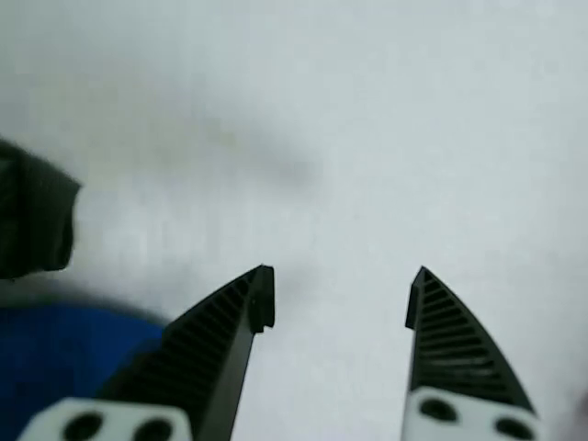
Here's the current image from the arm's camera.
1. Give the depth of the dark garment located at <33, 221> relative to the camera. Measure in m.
about 0.136 m
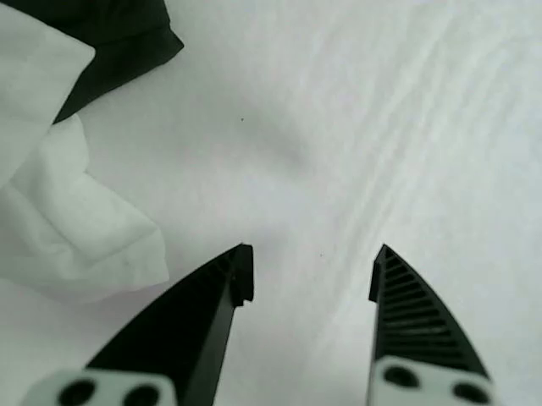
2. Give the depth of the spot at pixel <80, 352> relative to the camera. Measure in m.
about 0.191 m
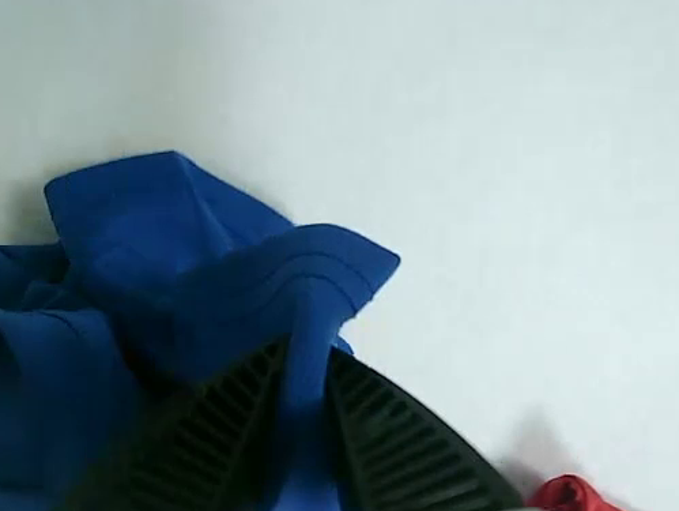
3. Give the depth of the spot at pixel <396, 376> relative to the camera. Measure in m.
about 0.270 m
